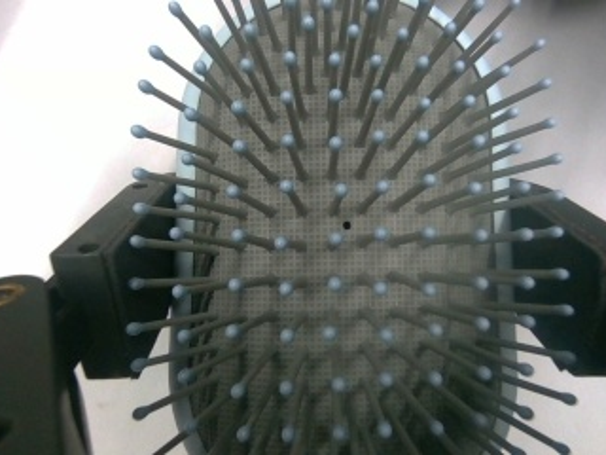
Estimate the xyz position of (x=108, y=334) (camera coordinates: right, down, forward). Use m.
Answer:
(-0.034, 0.019, 0.073)

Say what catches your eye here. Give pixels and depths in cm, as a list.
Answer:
- hairbrush [339, 236]: 8.6 cm

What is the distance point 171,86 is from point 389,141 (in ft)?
0.28

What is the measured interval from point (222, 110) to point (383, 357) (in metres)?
0.07

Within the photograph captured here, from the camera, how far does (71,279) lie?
2.74 inches

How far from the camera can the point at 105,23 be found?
14.4cm

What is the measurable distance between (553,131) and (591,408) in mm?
88

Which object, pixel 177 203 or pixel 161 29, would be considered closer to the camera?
pixel 177 203

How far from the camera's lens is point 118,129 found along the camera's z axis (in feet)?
0.46

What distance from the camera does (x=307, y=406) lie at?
85mm

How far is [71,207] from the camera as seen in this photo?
0.14 meters

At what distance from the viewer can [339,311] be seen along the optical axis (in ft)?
0.29

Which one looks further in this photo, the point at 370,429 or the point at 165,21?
the point at 165,21

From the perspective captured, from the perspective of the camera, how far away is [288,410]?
0.283ft

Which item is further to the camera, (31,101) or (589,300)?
(31,101)

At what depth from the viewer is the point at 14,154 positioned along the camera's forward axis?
142 millimetres

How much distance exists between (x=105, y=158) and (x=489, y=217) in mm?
120

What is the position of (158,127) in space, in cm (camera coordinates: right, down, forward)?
(-4.9, -3.3, 14.0)
